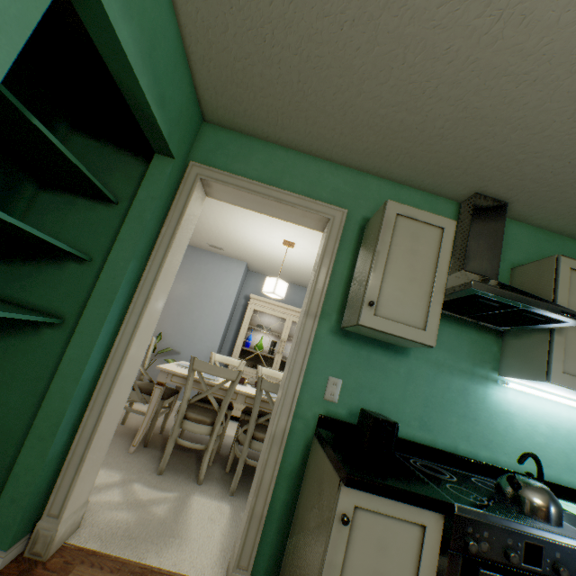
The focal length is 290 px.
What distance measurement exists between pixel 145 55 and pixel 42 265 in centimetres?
124

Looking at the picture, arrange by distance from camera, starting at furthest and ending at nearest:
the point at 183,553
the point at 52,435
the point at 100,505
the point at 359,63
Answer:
the point at 100,505
the point at 183,553
the point at 52,435
the point at 359,63

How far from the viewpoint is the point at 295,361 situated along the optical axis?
5.35 feet

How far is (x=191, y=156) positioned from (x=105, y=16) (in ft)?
2.92

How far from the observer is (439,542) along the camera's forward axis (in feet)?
3.36

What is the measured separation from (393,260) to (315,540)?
1.26 meters

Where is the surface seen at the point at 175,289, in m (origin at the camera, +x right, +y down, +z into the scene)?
(-1.87, 0.02, 4.77)

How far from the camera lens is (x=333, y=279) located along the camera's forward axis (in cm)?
176

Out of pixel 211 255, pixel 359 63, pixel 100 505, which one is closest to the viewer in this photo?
pixel 359 63

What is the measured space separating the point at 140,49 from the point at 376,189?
1.43 meters

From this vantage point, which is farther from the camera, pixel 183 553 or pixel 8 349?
pixel 183 553

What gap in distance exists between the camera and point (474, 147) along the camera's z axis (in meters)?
1.50

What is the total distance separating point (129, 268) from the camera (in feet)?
5.06

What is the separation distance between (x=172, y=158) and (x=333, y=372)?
1553 millimetres

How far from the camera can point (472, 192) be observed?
1.82 metres

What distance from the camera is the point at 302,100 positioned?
5.01 ft

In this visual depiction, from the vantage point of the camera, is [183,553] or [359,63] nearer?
[359,63]

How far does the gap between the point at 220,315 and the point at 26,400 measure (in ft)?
10.7

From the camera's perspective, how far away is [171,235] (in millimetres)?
1712

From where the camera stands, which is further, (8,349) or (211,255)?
(211,255)

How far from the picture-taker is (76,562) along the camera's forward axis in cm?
139

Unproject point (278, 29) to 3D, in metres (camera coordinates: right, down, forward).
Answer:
(-0.04, -1.10, 1.22)

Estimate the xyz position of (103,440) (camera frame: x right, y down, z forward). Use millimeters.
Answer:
(-1010, 833, 1573)
